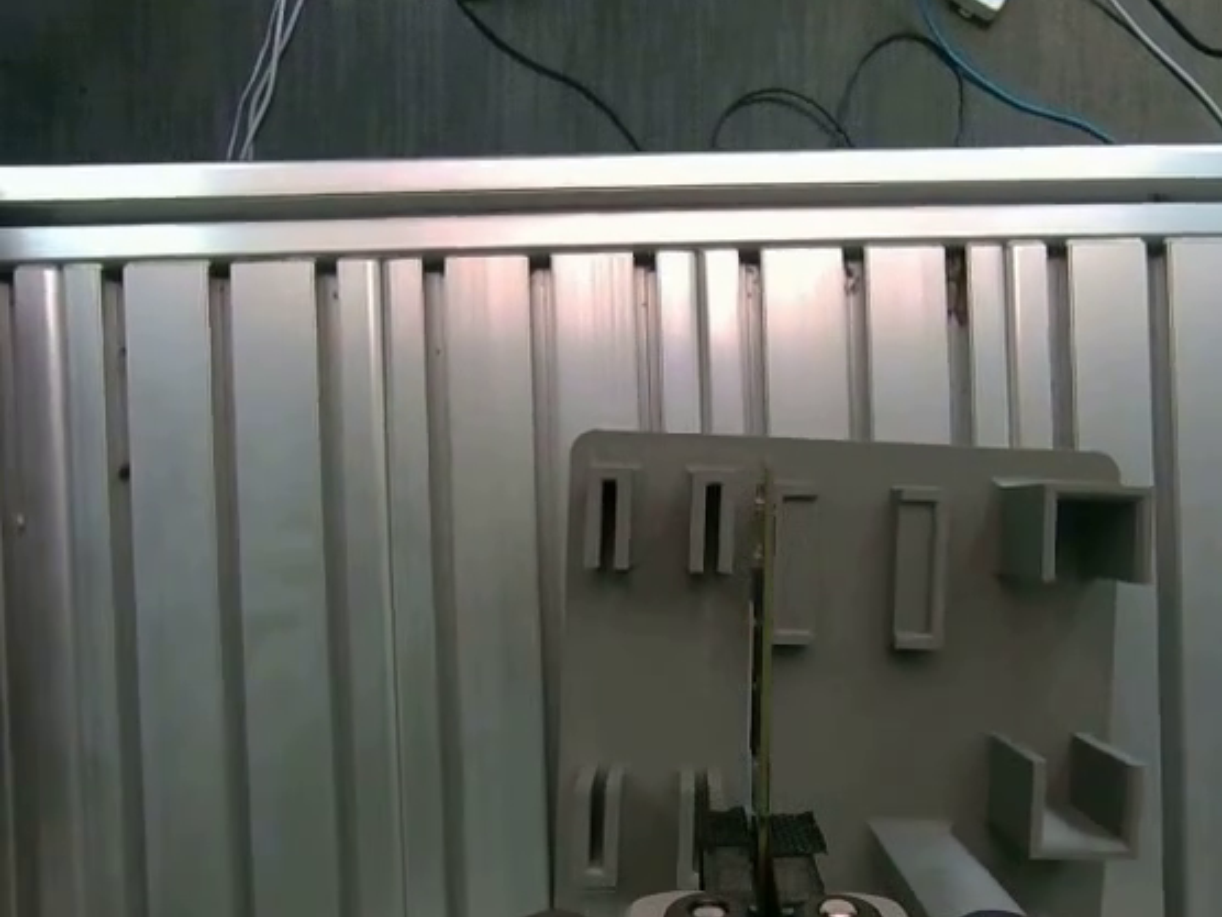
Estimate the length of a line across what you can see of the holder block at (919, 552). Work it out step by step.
Actual size ≈ 5.9 cm
Opposite edges: (919, 487), (919, 652)
Size in pixels = 652 - 487 = 165 px
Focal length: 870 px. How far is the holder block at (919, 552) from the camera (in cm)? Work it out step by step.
Depth = focal length · actual size / size in pixels = 870 · 5.9 / 165 = 31.1 cm
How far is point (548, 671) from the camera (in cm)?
32.8
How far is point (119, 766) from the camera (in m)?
0.320
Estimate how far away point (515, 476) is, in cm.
32.7
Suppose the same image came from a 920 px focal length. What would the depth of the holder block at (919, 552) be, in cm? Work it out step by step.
Depth = focal length · actual size / size in pixels = 920 · 5.9 / 165 = 32.9 cm
